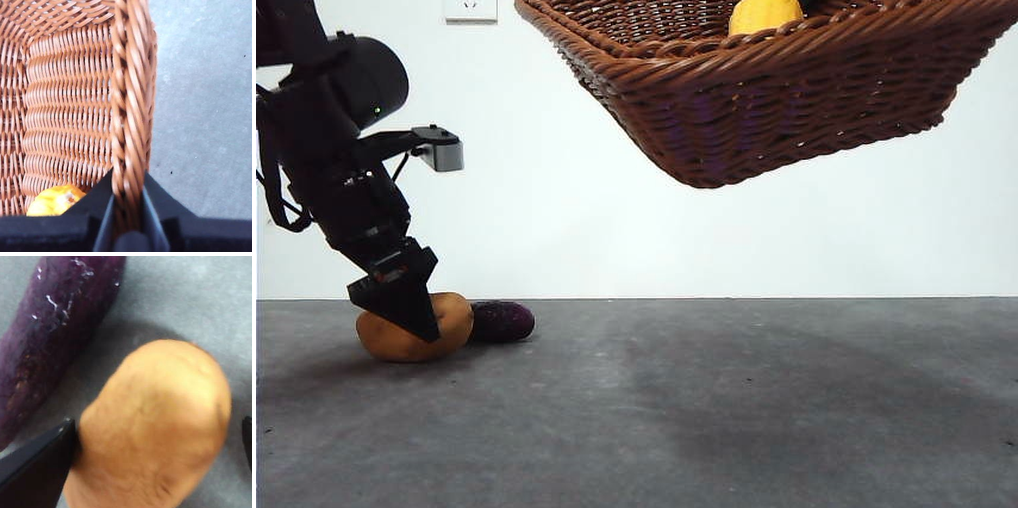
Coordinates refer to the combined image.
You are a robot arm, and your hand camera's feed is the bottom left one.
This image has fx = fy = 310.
[INFO] the orange-brown tuber seen at column 151, row 427 offset left or right of the fingertips: left: 0.3 cm
[INFO] the dark purple eggplant seen at column 48, row 333 ahead of fingertips along the approach axis: 4.5 cm
[INFO] the dark purple eggplant seen at column 48, row 333 lateral side relative to the gripper: left
[INFO] up/down move to align with the orange-brown tuber seen at column 151, row 427 (tool frame): up: 1.1 cm
